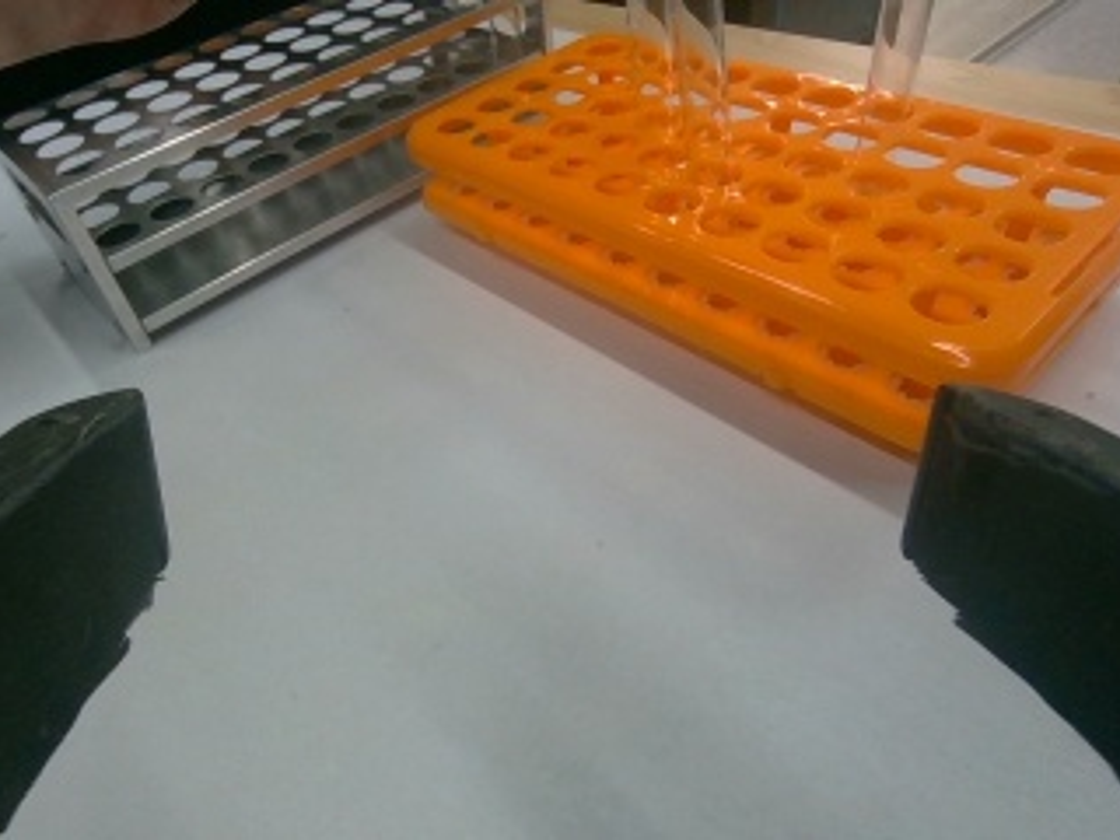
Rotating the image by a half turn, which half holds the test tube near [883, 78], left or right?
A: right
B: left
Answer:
B
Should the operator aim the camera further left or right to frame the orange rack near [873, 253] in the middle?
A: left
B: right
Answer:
B
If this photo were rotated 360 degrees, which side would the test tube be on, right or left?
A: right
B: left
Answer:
A
